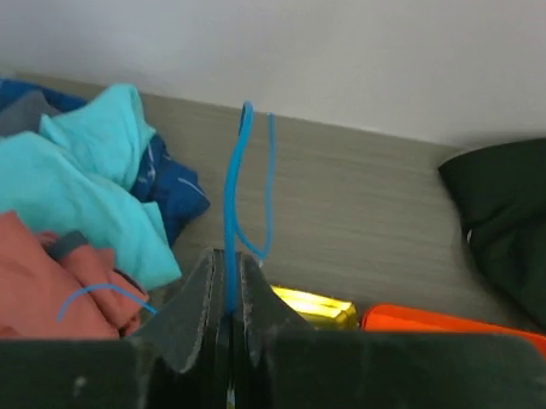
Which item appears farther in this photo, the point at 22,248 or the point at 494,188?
the point at 494,188

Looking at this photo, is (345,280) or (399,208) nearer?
(345,280)

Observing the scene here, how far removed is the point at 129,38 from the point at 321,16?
0.215 meters

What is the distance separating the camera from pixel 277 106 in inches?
22.71

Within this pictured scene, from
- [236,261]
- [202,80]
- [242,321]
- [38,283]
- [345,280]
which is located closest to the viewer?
[242,321]

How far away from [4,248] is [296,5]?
1.062 ft

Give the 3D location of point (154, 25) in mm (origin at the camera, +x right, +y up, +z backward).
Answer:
(-124, 187, -480)

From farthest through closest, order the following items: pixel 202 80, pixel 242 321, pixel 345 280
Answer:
pixel 202 80
pixel 345 280
pixel 242 321

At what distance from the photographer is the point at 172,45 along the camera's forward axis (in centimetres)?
50.5

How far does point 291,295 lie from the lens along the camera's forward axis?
0.456 m

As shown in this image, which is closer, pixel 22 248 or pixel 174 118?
pixel 22 248

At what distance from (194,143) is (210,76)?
82 millimetres

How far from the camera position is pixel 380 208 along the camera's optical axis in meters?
0.553

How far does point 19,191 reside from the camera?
0.432 m

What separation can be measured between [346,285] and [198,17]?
31.9 centimetres

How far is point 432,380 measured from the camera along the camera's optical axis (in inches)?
1.30

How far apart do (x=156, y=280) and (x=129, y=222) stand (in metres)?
0.063

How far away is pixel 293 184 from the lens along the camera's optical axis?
558mm

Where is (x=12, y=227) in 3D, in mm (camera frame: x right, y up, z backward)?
(-199, -17, -344)

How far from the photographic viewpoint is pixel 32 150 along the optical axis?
0.439 meters

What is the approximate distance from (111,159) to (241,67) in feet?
0.576

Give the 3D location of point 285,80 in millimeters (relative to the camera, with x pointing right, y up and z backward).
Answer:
(13, 139, -529)

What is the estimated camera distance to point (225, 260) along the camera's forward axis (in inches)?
5.12
